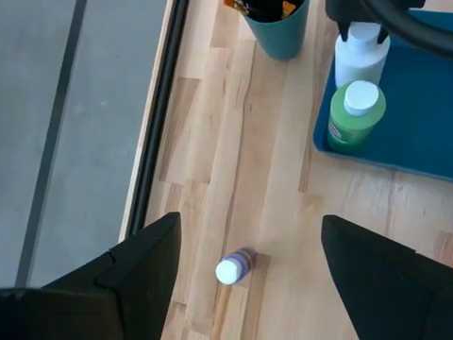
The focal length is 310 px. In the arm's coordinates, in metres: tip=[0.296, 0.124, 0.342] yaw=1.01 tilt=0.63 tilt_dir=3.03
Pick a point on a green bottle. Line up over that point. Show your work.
Green bottle: pixel (359, 98)
Going straight down, the gripper lands at: (306, 235)
Gap right in the image ~ 0.061 m
Gap up in the image ~ 0.114 m
Image right, in the arm's axes = (cos(yaw), sin(yaw)) = (cos(1.01), sin(1.01)) = (0.532, 0.847)
Image up, in the arm's axes = (-sin(yaw), cos(yaw)) = (-0.847, 0.532)
Move = gap right * image right + gap up * image up = 0.061 * (0.532, 0.847) + 0.114 * (-0.847, 0.532) = (-0.064, 0.112) m
New position = tip + move = (0.296, 0.124) + (-0.064, 0.112) = (0.232, 0.236) m
Length of the move = sqrt((-0.064)**2 + 0.112**2) = 0.129 m
Lined up already (within 0.02 m)? 0.129 >= 0.02, so no
